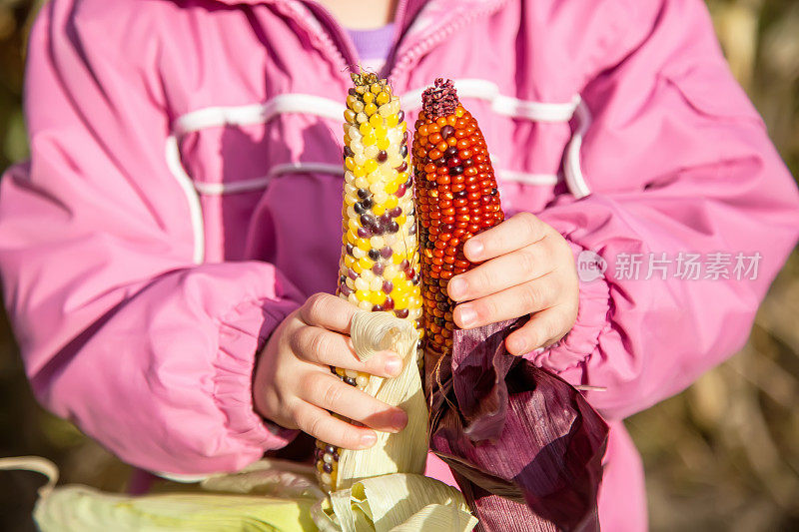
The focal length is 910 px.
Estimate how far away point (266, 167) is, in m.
0.534
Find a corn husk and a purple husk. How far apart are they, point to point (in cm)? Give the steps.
Corn husk: at (390, 393), depth ≈ 40.4 cm
Purple husk: at (515, 436), depth ≈ 38.3 cm
Offset across the image ≈ 5.5 cm
Depth offset = 40.4 − 38.3 = 2.1 cm
Total distance = √(offset across the image² + depth offset²) = √(5.5² + 2.1²) = 5.9 cm
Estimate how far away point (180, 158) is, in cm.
53.6
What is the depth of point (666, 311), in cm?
46.7
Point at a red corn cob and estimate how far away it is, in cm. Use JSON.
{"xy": [448, 202], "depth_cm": 37.7}
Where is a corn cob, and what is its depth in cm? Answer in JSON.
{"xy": [376, 223], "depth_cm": 37.7}
